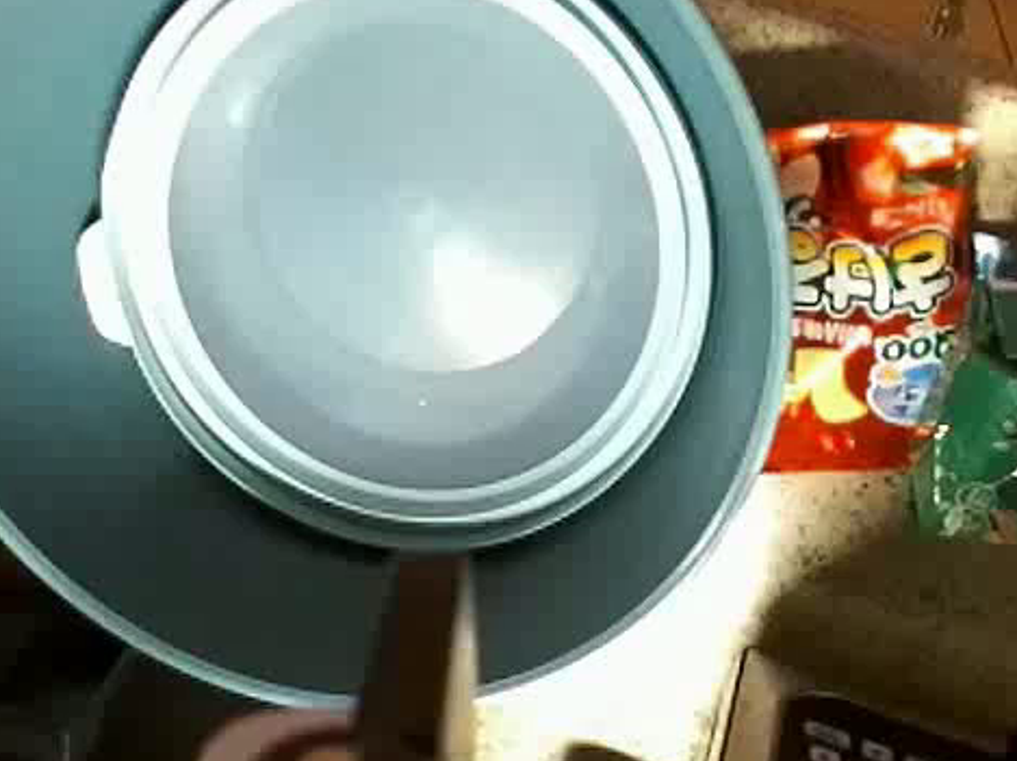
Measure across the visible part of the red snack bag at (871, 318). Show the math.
Physical size ~ 12.2 cm
Endpoints: (869, 468), (874, 121)
Size in pixels = sqrt((874 - 869)**2 + (468 - 121)**2) = 347 px
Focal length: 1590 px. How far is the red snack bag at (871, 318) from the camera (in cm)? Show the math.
Depth = focal length * physical size / size in pixels = 1590 * 12.2 / 347 = 55.9 cm
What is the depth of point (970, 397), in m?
0.517
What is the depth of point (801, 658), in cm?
63.6
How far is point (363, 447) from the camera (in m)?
0.581
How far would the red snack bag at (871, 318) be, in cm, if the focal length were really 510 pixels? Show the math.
Depth = focal length * physical size / size in pixels = 510 * 12.2 / 347 = 17.9 cm
